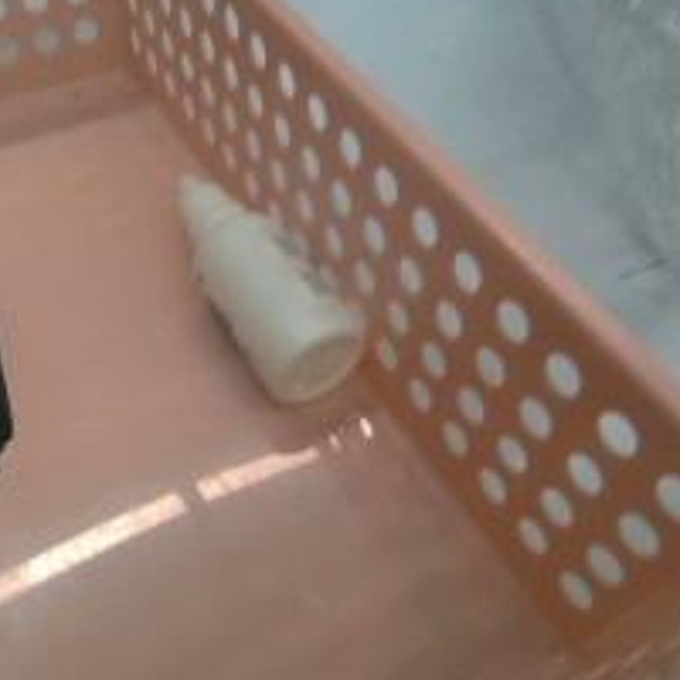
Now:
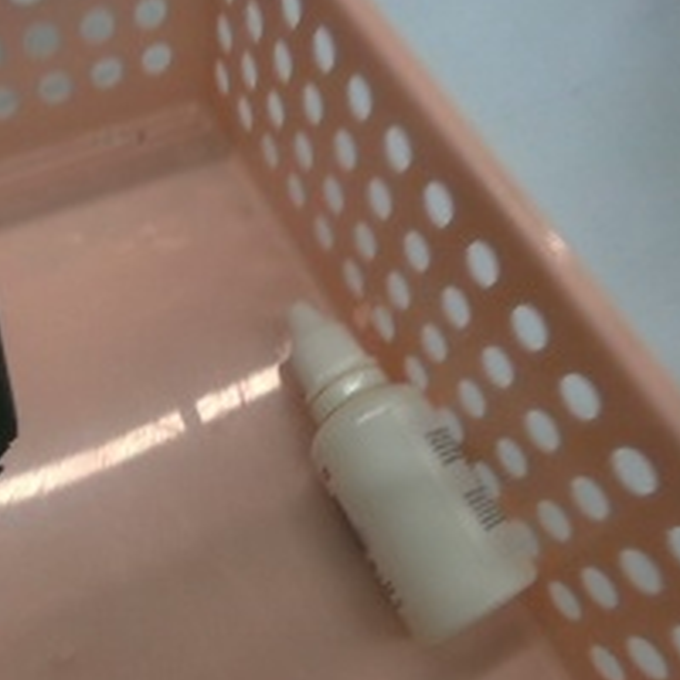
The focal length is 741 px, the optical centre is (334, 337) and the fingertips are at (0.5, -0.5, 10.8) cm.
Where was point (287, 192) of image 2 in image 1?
[201, 133]
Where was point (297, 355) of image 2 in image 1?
[181, 208]
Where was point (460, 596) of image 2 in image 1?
[294, 334]
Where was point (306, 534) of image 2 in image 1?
[196, 343]
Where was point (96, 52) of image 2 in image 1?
[36, 21]
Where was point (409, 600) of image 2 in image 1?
[256, 346]
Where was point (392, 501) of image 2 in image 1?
[241, 275]
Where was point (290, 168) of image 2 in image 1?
[202, 111]
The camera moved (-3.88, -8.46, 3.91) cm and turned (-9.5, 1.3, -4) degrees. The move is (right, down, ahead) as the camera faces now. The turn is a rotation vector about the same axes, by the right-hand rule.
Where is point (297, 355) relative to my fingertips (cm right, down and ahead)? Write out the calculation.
Match in image 1: (181, 208)
Lens distortion: small
Corrected for the turn = (181, 208) rotated by (9.5, -1.3, 4) degrees = (170, 64)
Shift in y = 64 - 355 = -291 px
Pixels from centre = 64 - 337 = -273 px
Depth = (focal length * move down - pixels from centre * move ahead) / shift = (741 * (-8.46) - (-273) * 3.91) / (-291) = (-6268.86 - (-1067.43)) / (-291) = -5201.43 / (-291) = 17.9 cm
Right of the camera = (x - centre x) * depth / focal length = (297 - 334) * 17.9 / 741 = -0.9 cm
Down from the camera = (y - centre y) * depth / focal length = (355 - 337) * 17.9 / 741 = 0.4 cm
Offset = (right, down, depth) - fingertips = (-0.9, 0.4, 17.9) - (0.5, -0.5, 10.8) = (-1.4, 0.9, 7.1) cm
Between the fingers? no
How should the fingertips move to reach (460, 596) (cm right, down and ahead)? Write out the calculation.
Match in image 1: (294, 334)
Lens distortion: small
Corrected for the turn = (294, 334) rotated by (9.5, -1.3, 4) degrees = (281, 206)
Shift in y = 206 - 596 = -390 px
Pixels from centre = 206 - 337 = -131 px
Depth = (focal length * move down - pixels from centre * move ahead) / shift = (741 * (-8.46) - (-131) * 3.91) / (-390) = (-6268.86 - (-512.21)) / (-390) = -5756.65 / (-390) = 14.8 cm
Right of the camera = (x - centre x) * depth / focal length = (460 - 334) * 14.8 / 741 = 2.5 cm
Down from the camera = (y - centre y) * depth / focal length = (596 - 337) * 14.8 / 741 = 5.2 cm
Offset = (right, down, depth) - fingertips = (2.5, 5.2, 14.8) - (0.5, -0.5, 10.8) = (2.0, 5.7, 4.0) cm
Between the fingers? no
